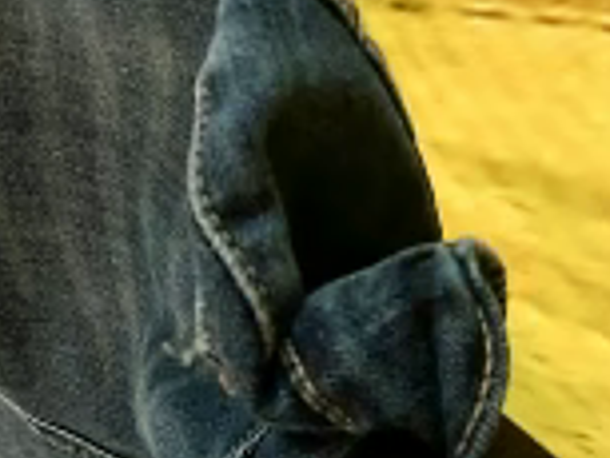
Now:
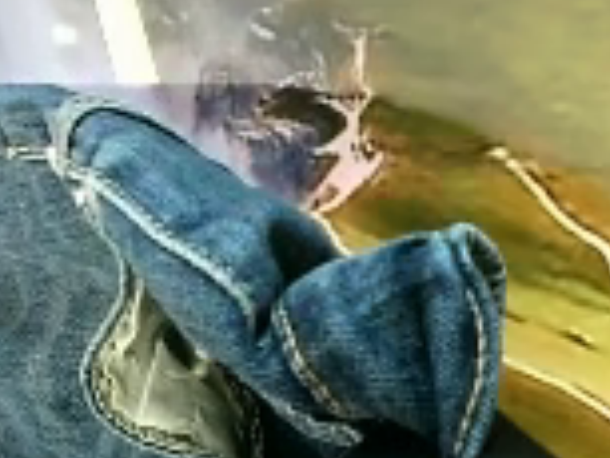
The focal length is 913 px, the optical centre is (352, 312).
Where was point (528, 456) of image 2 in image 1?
on the gripper
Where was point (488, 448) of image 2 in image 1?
on the gripper
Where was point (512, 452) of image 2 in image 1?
on the gripper
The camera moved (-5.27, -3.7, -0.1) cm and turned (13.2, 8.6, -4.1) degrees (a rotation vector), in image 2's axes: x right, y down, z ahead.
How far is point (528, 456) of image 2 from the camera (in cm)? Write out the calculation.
Match in image 1: it moves with the camera, so can't triangulate
Estimated depth ≈ 13.2 cm
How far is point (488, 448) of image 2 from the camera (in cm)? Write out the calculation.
Match in image 1: it moves with the camera, so can't triangulate
Estimated depth ≈ 13.3 cm
